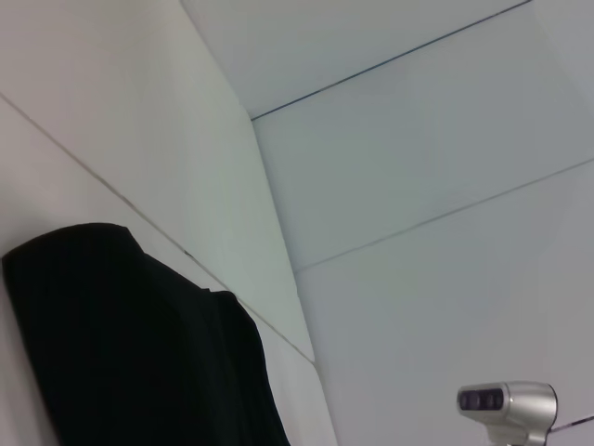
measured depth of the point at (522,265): 93 centimeters.
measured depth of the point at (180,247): 55 centimeters.
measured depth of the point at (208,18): 100 centimeters.
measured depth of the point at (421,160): 107 centimeters.
